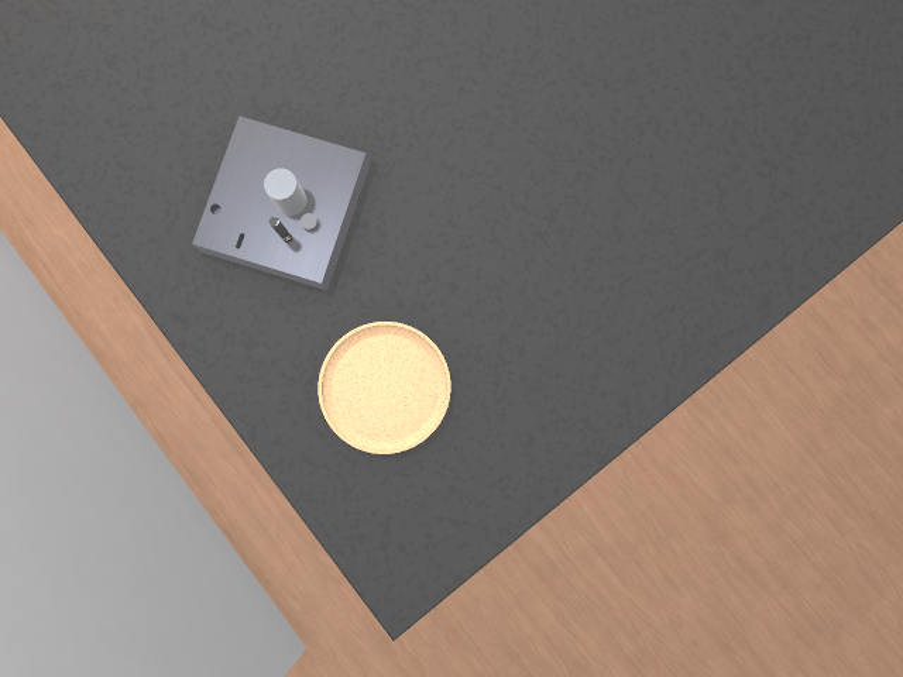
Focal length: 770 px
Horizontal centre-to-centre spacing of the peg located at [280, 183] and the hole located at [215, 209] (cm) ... 7.9 centimeters
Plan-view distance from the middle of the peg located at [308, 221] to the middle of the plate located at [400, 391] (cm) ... 18.3 centimeters
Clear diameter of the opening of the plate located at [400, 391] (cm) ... 13.0 centimeters
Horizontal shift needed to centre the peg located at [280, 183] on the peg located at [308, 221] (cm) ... 3.2 centimeters
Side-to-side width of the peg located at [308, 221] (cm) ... 1.7 centimeters
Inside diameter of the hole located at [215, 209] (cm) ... 1.1 centimeters
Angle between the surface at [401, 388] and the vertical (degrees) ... 90°
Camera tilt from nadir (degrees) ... 8°
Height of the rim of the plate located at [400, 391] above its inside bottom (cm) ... 0.8 centimeters
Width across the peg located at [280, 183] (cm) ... 3.2 centimeters
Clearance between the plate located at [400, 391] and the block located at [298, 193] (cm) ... 5.3 centimeters
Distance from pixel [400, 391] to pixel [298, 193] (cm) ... 22.4 centimeters
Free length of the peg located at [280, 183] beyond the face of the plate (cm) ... 5.2 centimeters
